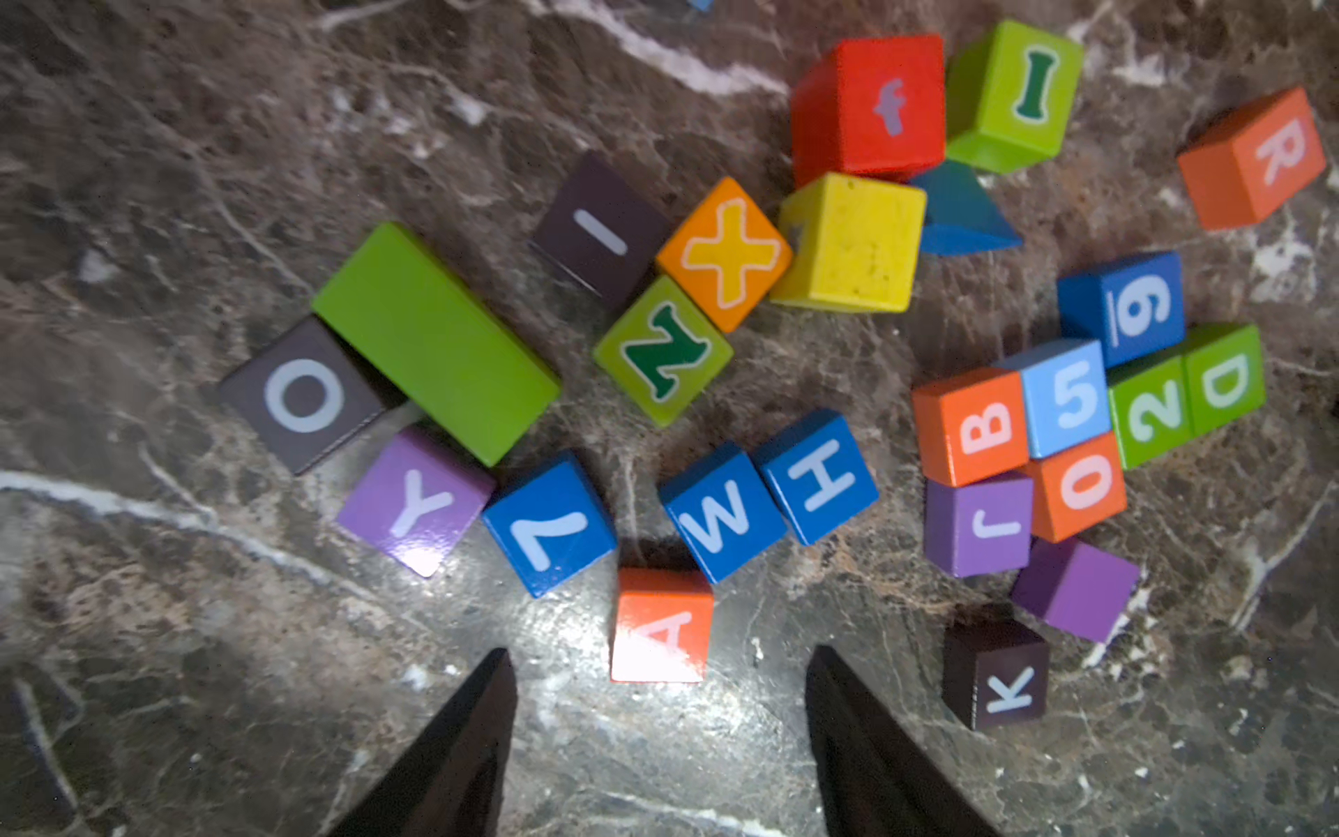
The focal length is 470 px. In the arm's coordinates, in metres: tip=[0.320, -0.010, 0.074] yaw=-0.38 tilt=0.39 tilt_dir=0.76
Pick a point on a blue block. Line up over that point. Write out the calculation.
Blue block: at (551, 527)
Going straight down, the gripper lands at: (626, 547)
Gap right in the image ≈ -0.023 m
Gap up in the image ≈ 0.014 m
Image right, in the arm's axes = (cos(yaw), sin(yaw)) = (cos(-0.38), sin(-0.38)) = (0.929, -0.371)
Image up, in the arm's axes = (-sin(yaw), cos(yaw)) = (0.371, 0.929)
Move = gap right × image right + gap up × image up = -0.023 × (0.929, -0.371) + 0.014 × (0.371, 0.929) = (-0.016, 0.022) m
Target = tip + move = (0.320, -0.010) + (-0.016, 0.022) = (0.304, 0.012) m
Distance to move = √((-0.016)² + 0.022²) = 0.027 m
Lined up already (within 0.02 m)? 0.027 ≥ 0.02, so no
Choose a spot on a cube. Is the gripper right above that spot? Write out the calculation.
Cube: at (662, 353)
Going straight down, the gripper lands at: (626, 547)
Gap right in the image ≈ 0.008 m
Gap up in the image ≈ 0.060 m
Image right, in the arm's axes = (cos(yaw), sin(yaw)) = (cos(-0.38), sin(-0.38)) = (0.929, -0.371)
Image up, in the arm's axes = (-sin(yaw), cos(yaw)) = (0.371, 0.929)
Move = gap right × image right + gap up × image up = 0.008 × (0.929, -0.371) + 0.060 × (0.371, 0.929) = (0.030, 0.053) m
Target = tip + move = (0.320, -0.010) + (0.030, 0.053) = (0.350, 0.043) m
Distance to move = √(0.030² + 0.053²) = 0.061 m
Lined up (within 0.02 m)? 0.061 ≥ 0.02, so no
